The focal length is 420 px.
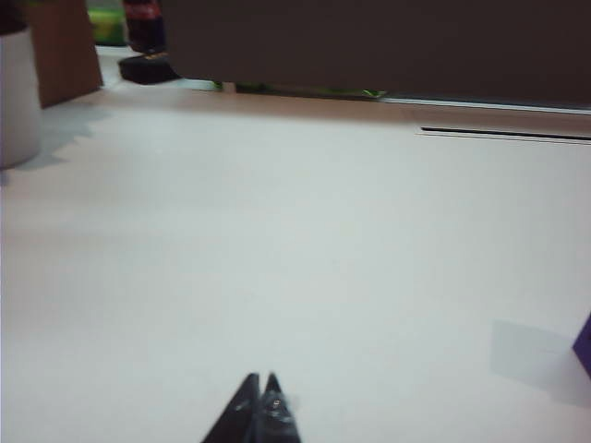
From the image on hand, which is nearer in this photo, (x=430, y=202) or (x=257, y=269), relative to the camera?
(x=257, y=269)

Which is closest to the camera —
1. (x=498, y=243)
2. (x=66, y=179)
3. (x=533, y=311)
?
(x=533, y=311)

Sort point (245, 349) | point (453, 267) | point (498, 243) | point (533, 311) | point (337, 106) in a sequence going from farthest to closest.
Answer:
1. point (337, 106)
2. point (498, 243)
3. point (453, 267)
4. point (533, 311)
5. point (245, 349)

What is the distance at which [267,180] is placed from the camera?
0.482m

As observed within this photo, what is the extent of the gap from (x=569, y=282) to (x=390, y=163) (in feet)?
0.817

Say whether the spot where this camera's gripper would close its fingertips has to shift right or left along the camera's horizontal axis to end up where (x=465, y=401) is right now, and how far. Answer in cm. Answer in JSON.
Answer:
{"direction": "right", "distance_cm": 10.8}

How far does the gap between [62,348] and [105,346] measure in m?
0.027

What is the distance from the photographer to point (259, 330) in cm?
29.3

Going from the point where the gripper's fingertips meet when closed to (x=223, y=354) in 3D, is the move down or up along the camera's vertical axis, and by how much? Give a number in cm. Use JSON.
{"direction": "down", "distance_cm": 4.9}

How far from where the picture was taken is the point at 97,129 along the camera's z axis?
576 millimetres

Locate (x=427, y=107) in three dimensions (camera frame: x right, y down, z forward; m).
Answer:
(0.219, -0.204, 0.745)

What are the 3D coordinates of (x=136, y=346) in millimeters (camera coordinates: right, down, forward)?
(-110, 81, 276)

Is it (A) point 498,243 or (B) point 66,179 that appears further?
(B) point 66,179

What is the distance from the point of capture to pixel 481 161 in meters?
0.559

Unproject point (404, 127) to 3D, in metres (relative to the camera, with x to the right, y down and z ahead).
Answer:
(0.158, -0.147, 0.651)

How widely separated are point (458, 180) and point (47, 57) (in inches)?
23.45

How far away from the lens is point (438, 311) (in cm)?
31.8

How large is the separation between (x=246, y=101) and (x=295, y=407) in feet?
1.877

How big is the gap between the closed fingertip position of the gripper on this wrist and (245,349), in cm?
19.2

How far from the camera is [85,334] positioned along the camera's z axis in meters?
0.282

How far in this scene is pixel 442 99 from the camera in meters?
0.773

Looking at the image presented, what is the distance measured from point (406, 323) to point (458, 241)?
13.0 cm

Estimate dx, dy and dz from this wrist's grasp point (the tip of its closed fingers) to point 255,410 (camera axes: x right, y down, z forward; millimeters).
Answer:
(-1, 2, -5)

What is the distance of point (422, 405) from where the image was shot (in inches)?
9.87

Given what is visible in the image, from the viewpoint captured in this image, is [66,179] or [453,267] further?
[66,179]

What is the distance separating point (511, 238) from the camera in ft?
1.339

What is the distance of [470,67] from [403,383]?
619 mm
